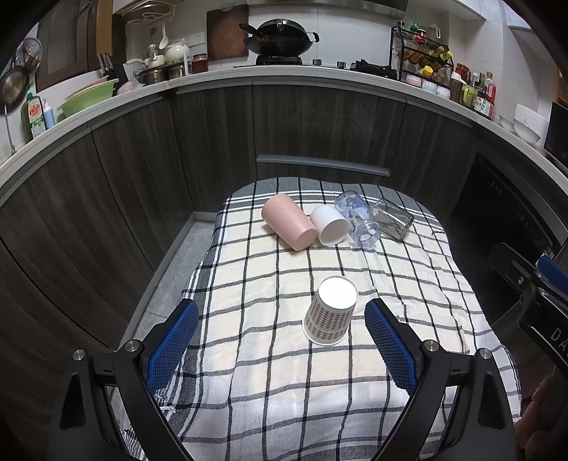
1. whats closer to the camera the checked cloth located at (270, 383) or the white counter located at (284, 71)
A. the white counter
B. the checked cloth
B.
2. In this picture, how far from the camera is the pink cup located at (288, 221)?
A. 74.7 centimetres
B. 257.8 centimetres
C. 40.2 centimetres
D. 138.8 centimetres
C.
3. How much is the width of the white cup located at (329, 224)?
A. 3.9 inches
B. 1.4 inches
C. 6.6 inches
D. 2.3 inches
D.
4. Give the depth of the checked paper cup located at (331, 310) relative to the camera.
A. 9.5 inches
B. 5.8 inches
A.
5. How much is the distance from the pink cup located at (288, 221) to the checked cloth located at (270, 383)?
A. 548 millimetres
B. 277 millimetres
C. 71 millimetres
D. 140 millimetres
B.
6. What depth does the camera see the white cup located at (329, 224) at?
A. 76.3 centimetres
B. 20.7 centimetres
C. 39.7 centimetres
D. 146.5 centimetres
C.
